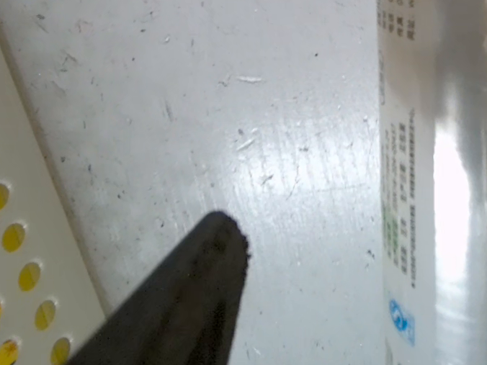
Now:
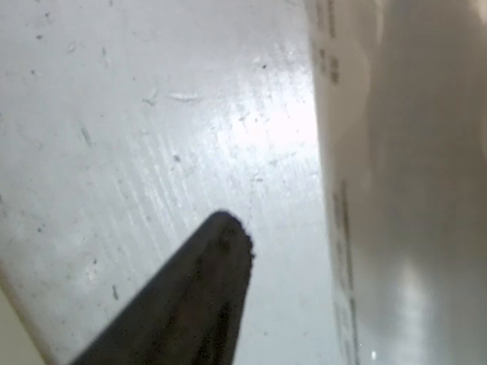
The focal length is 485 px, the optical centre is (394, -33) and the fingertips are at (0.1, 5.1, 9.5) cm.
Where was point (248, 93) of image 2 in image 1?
[303, 76]
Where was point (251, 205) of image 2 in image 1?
[298, 169]
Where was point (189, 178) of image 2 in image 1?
[249, 148]
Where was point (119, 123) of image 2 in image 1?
[197, 101]
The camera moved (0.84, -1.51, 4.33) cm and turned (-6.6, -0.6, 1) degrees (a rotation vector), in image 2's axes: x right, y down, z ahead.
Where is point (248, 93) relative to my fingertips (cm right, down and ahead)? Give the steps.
In image 1: (303, 76)
Lens distortion: small
Without the rotation = (303, 76) rotated by (6.6, 0.6, -1) degrees = (311, 20)
Shift in y = 20 - 93 = -73 px
Pixels from centre = 20 - (-33) = 53 px
Depth = (focal length · move down - pixels from centre · move ahead) / shift = (485 · (-1.51) - 53 · 4.33) / (-73) = (-732.35 - 229.49) / (-73) = -961.84 / (-73) = 13.2 cm
Right of the camera ≈ -4.0 cm
Down from the camera ≈ 3.2 cm
From the fingertips = (right, down, depth) - fingertips = (-4.0, 3.2, 13.2) - (0.1, 5.1, 9.5) = (-4.1, -1.9, 3.7) cm
If I closed now, would that point be between the fingertips? no
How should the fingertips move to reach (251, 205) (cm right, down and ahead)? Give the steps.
In image 1: (298, 169)
Lens distortion: small
Without the rotation = (298, 169) rotated by (6.6, 0.6, -1) degrees = (310, 107)
Shift in y = 107 - 205 = -98 px
Pixels from centre = 107 - (-33) = 140 px
Depth = (focal length · move down - pixels from centre · move ahead) / shift = (485 · (-1.51) - 140 · 4.33) / (-98) = (-732.35 - 606.2) / (-98) = -1338.55 / (-98) = 13.7 cm
Right of the camera ≈ -4.1 cm
Down from the camera ≈ 6.3 cm
From the fingertips = (right, down, depth) - fingertips = (-4.1, 6.3, 13.7) - (0.1, 5.1, 9.5) = (-4.2, 1.2, 4.2) cm
If I closed now, would that point be between the fingertips? no
